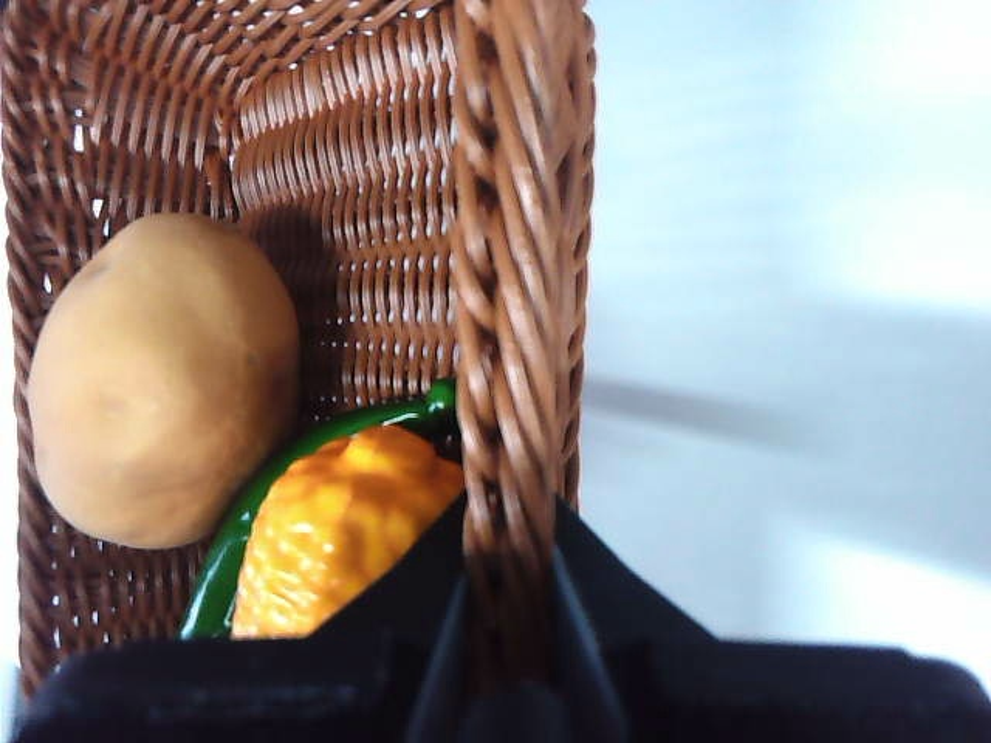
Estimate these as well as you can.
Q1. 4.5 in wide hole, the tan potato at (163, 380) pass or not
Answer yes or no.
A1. yes

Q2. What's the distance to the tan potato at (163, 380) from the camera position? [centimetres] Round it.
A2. It's 17 cm away.

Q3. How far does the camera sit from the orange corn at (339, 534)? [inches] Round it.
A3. The camera is 5 in from the orange corn at (339, 534).

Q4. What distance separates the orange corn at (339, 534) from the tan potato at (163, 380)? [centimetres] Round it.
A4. Just about 6 cm.

